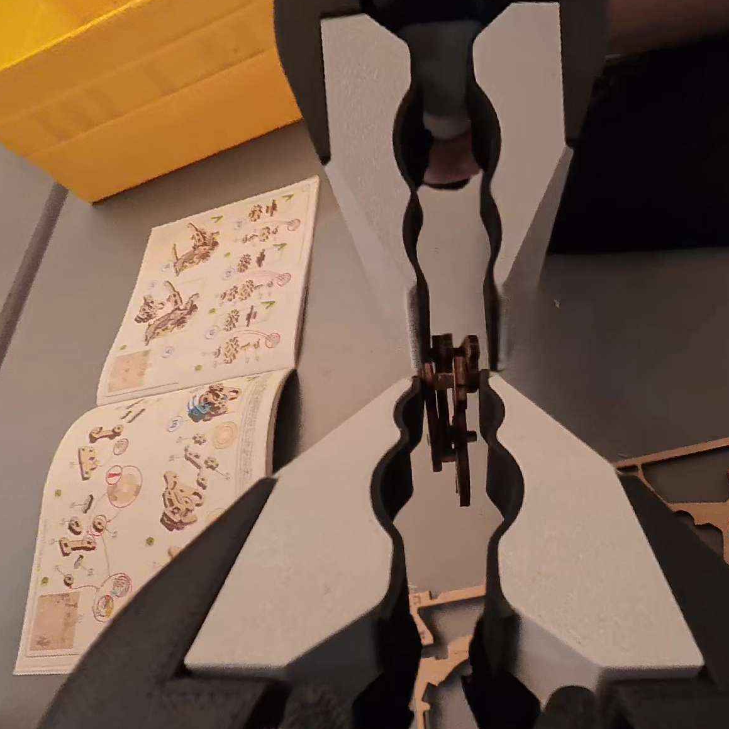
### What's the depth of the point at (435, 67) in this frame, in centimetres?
18.1

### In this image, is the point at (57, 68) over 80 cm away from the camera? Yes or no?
no

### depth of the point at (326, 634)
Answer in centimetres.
6.5

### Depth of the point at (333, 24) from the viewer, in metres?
0.160

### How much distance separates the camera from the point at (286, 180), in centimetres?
39.4

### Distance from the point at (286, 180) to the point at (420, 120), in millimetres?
245

